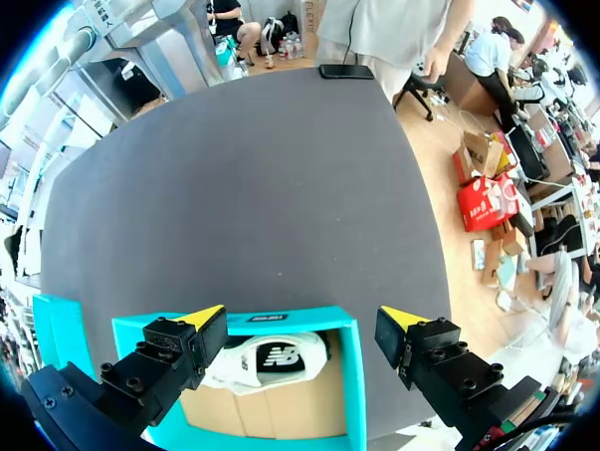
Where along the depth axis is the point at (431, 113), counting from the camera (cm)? 131.6
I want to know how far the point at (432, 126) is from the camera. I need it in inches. 53.1
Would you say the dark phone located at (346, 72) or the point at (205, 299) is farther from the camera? dark phone located at (346, 72)
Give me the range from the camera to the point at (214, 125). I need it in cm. 46.5
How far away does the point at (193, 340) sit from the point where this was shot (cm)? 6.9
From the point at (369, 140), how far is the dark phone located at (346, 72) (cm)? 27.1
